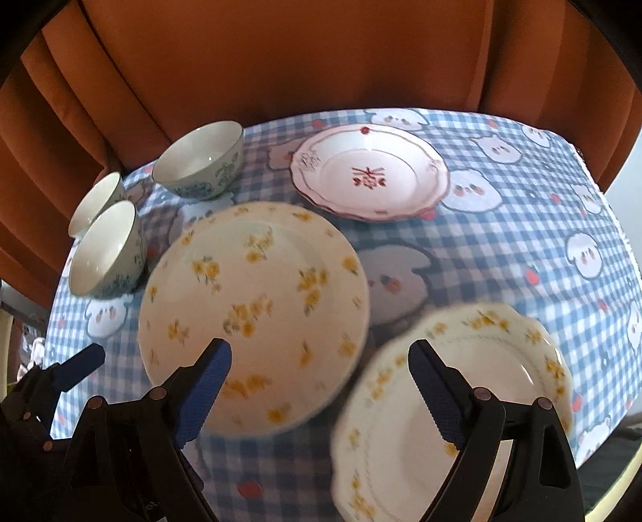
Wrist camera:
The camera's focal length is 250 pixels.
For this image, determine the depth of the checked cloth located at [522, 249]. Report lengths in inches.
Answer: I'd estimate 8.3 inches.
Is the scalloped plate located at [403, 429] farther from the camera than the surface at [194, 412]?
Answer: Yes.
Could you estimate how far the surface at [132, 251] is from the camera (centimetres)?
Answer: Around 19.2 centimetres.
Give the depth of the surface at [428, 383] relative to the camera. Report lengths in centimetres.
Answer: I'd say 8.4 centimetres.
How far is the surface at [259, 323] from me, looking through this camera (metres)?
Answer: 0.200 metres.
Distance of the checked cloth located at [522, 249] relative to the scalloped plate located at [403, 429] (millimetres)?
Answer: Somewhere around 230 millimetres.
